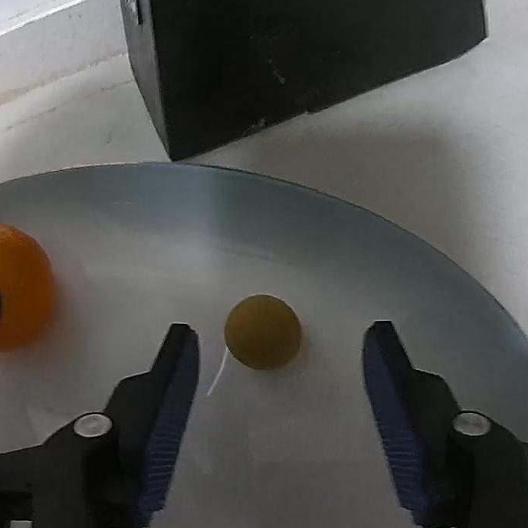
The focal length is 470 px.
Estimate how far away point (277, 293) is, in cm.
15.5
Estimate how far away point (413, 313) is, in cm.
13.8
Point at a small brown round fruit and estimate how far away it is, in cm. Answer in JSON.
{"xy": [262, 328], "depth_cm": 13.6}
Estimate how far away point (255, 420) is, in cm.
13.6
